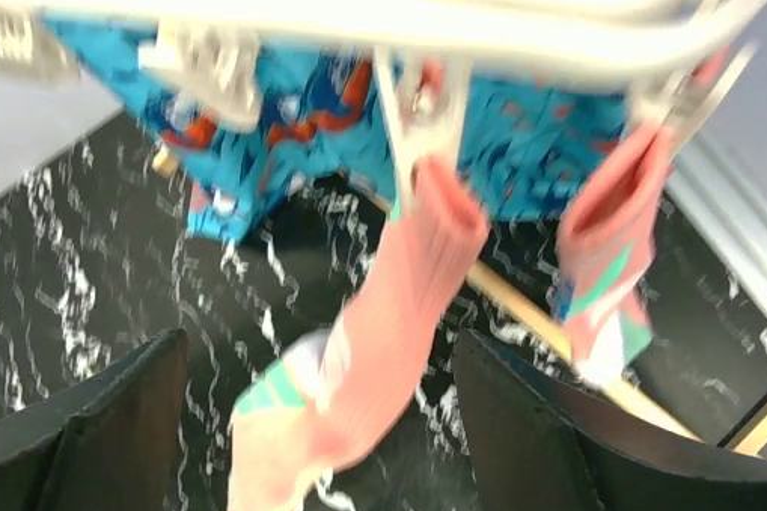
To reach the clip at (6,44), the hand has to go left.
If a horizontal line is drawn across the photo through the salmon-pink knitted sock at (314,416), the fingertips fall above it.
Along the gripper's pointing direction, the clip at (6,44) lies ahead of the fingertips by 9 centimeters.
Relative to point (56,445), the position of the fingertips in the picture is higher.
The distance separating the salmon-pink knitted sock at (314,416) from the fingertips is 16 centimeters.
